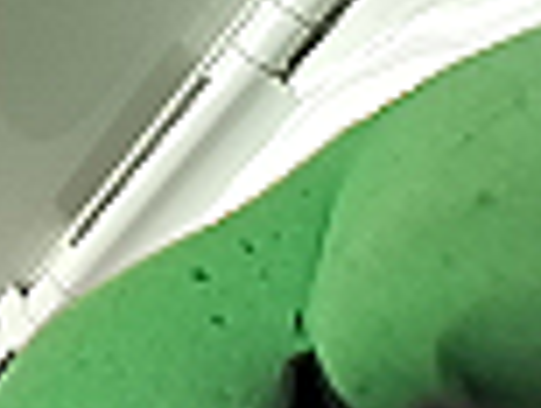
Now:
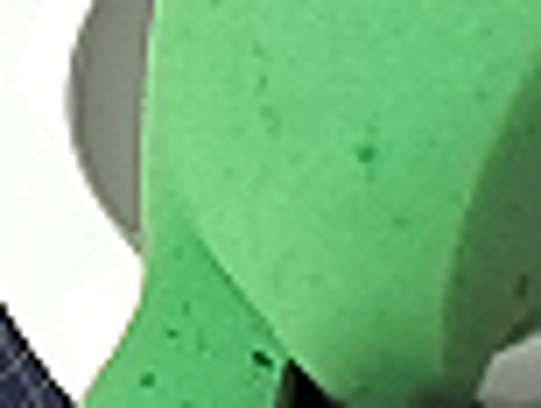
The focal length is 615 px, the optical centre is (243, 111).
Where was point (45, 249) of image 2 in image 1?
out of view
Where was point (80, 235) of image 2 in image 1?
out of view
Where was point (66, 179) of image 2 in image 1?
out of view
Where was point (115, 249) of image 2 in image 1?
out of view
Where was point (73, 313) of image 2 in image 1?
out of view
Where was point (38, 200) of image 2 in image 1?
out of view
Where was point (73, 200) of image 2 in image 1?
out of view
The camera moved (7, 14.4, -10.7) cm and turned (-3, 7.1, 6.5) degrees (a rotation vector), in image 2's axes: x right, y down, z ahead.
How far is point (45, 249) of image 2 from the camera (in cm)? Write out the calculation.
In image 1: out of view, so can't triangulate
Depth by eye ≈ 35.0 cm
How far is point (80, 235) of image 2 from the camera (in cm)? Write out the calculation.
In image 1: out of view, so can't triangulate
Depth by eye ≈ 34.3 cm
